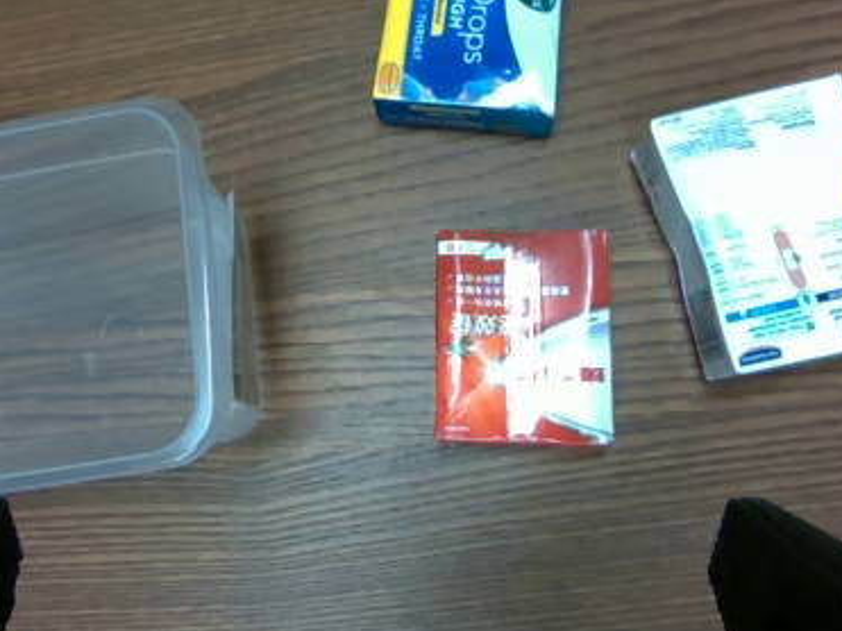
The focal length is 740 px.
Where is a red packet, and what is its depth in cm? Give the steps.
Position in the image: (525, 323)
Edges: (524, 232), (524, 441)
Apparent size = 441 - 232 = 209 px
Physical size ≈ 8.5 cm
Depth = focal length × physical size / apparent size = 740 × 8.5 / 209 = 30.1 cm
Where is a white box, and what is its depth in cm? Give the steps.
Position in the image: (802, 278)
Edges: (741, 98), (828, 356)
Apparent size = √((828 - 741)² + (356 - 98)²) = 272 px
Physical size ≈ 10.7 cm
Depth = focal length × physical size / apparent size = 740 × 10.7 / 272 = 29.1 cm
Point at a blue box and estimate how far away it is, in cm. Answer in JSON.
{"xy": [475, 10], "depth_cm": 33.1}
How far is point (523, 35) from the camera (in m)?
0.325
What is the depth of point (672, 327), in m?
0.318
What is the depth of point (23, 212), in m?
0.345
